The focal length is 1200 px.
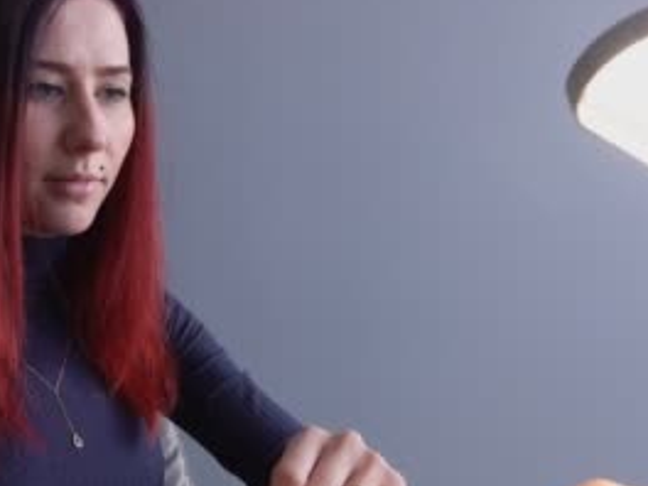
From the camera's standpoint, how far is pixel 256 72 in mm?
1498

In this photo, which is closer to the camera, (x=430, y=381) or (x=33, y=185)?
(x=33, y=185)

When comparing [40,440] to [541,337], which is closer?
[40,440]

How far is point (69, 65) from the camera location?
973 millimetres

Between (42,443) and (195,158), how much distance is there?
0.57m

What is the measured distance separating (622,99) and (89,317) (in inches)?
22.2

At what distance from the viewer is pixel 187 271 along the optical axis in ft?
4.88

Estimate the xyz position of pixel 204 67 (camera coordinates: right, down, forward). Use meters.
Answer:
(-0.15, -0.22, 1.48)

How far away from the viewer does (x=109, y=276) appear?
1.12m

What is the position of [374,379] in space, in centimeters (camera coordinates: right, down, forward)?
(7, 18, 158)

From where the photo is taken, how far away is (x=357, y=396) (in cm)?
157

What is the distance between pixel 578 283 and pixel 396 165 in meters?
0.32

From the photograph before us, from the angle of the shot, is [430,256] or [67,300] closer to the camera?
[67,300]

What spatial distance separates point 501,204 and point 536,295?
136mm

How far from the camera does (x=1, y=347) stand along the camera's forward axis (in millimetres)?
965

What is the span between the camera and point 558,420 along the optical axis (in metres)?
1.68

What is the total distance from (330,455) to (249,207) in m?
0.55

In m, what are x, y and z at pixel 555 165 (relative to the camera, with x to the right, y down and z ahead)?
(0.31, -0.11, 1.65)

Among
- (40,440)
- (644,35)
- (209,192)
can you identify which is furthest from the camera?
(209,192)

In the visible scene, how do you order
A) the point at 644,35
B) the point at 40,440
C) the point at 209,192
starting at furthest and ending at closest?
the point at 209,192, the point at 40,440, the point at 644,35

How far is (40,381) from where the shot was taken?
103cm

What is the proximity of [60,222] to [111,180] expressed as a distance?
0.26 ft

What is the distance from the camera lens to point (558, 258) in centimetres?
166
